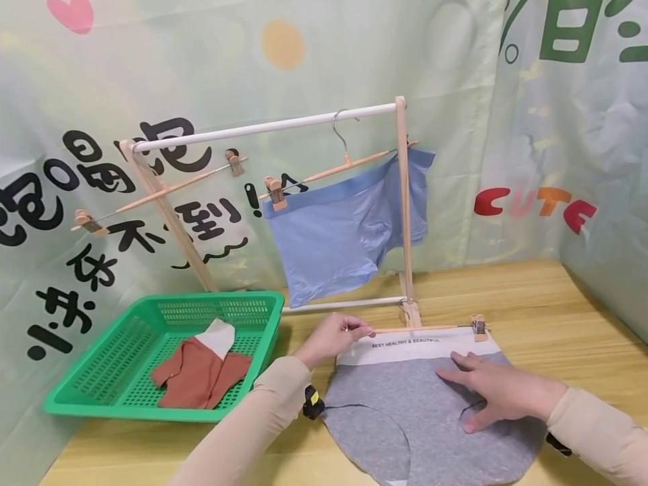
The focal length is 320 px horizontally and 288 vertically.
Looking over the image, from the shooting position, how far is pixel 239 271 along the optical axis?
81.2 cm

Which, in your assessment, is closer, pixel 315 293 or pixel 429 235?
pixel 315 293

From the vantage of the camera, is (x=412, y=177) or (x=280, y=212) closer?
(x=280, y=212)

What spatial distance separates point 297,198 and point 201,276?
0.325 metres

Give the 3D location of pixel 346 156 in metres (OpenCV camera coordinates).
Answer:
(0.037, -0.152, 0.500)

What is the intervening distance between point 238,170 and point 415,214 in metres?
0.363

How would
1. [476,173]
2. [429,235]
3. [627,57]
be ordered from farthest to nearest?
[429,235] → [476,173] → [627,57]

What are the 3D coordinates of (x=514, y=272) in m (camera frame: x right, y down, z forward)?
(0.453, 0.078, 0.718)

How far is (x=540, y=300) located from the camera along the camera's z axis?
24.73 inches

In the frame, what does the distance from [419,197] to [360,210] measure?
14.6 centimetres

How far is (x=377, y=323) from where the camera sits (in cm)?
66.9

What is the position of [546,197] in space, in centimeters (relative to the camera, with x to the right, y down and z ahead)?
(46.9, -10.6, 63.0)

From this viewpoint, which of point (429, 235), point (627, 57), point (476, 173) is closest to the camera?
point (627, 57)

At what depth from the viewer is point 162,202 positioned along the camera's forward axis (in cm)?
59.0

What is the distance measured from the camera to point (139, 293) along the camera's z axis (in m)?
0.780

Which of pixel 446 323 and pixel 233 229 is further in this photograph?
pixel 233 229

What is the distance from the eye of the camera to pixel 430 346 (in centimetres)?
58.2

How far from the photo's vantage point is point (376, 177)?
21.48 inches

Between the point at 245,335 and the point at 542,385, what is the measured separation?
1.843 feet

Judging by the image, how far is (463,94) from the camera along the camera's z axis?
0.498m

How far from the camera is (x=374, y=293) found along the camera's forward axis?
0.725 meters

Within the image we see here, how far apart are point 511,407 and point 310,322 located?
0.442 meters

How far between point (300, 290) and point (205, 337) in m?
0.296
